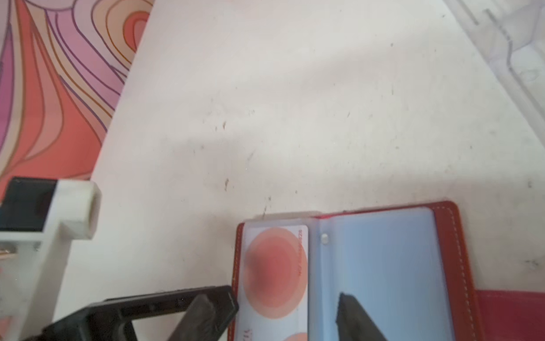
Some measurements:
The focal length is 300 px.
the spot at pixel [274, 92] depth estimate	279 mm
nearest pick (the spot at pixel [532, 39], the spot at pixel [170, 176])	The spot at pixel [532, 39]
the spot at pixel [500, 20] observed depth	175 mm
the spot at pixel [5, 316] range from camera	157 mm
